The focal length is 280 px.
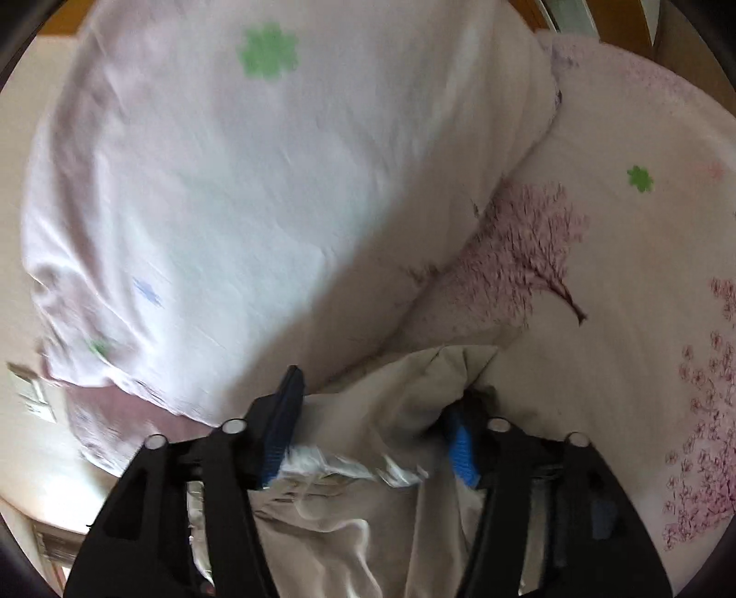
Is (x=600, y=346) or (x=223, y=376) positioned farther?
(x=223, y=376)

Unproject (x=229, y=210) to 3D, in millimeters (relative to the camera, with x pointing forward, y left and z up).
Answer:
(84, 45, 30)

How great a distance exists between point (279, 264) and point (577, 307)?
0.162 metres

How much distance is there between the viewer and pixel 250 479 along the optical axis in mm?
61

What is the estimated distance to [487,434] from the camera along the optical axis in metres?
0.073

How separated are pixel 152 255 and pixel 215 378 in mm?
97

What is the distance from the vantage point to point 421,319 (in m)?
0.188

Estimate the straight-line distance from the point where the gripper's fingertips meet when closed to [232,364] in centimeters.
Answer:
7.9

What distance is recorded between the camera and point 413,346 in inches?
7.23

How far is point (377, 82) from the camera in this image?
0.213 feet

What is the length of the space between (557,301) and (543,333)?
0.022m

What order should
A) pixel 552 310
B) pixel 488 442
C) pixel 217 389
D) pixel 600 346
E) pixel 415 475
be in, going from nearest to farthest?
pixel 488 442 < pixel 415 475 < pixel 600 346 < pixel 552 310 < pixel 217 389

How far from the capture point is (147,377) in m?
0.178

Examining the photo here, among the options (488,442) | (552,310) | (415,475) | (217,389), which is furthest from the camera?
(217,389)

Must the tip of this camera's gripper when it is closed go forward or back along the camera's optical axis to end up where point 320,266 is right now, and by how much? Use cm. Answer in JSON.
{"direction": "back", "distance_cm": 2.2}

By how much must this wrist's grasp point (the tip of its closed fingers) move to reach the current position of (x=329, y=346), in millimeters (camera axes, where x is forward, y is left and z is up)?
(18, 20, 12)

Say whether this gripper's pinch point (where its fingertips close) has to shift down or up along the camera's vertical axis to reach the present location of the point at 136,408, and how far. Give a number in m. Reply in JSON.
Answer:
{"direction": "down", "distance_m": 0.107}

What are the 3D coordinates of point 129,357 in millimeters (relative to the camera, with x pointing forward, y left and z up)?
(154, 177, -43)

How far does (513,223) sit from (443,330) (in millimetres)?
88

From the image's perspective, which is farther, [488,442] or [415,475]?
[415,475]

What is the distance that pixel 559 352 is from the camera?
131 mm

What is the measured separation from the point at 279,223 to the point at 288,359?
82mm

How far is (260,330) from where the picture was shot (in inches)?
5.01

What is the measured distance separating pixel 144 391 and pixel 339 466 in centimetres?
24.8

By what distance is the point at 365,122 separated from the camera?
0.073 metres

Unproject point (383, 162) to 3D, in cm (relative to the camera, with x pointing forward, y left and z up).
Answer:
(8.6, -0.6, 4.5)

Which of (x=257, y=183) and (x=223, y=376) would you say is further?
(x=223, y=376)
